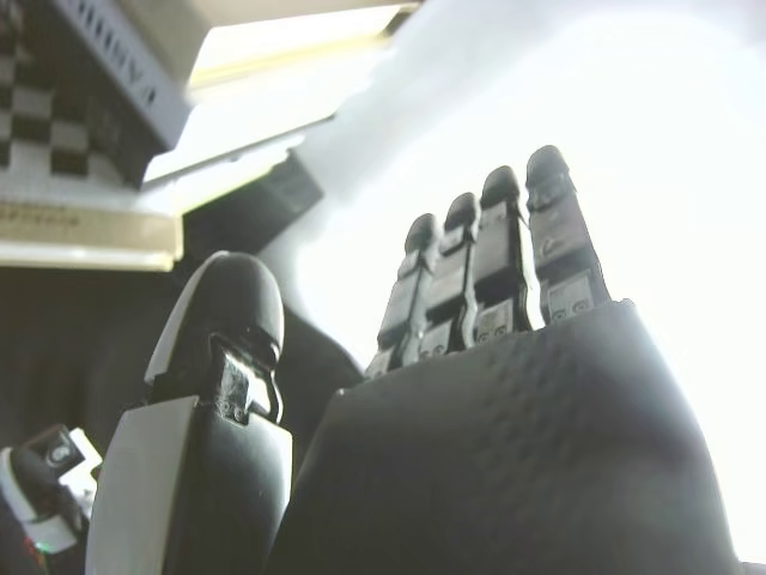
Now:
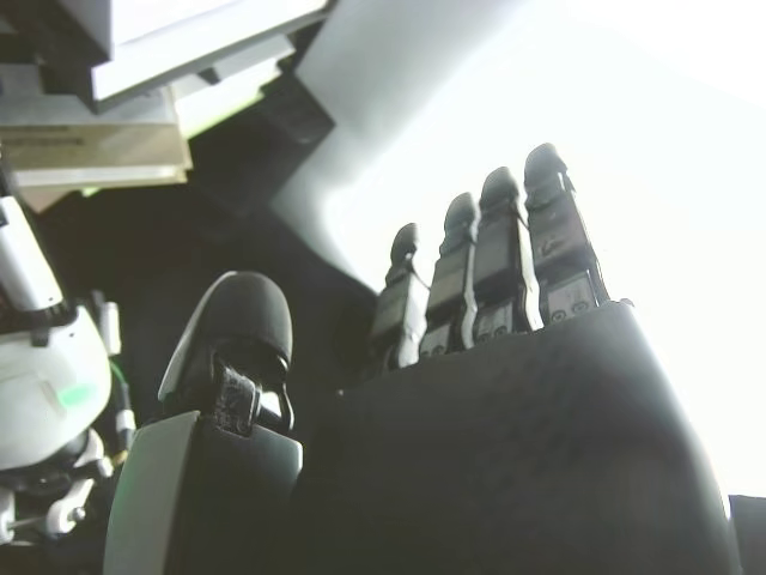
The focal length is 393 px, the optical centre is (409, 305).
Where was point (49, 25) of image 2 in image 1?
[122, 119]
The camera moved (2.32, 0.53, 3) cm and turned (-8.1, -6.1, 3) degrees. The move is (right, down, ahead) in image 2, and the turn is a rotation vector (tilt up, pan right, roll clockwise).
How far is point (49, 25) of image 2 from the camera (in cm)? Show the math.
Match in image 1: (122, 119)
Lens distortion: too large to triangulate
Depth by eye ~ 14.7 cm
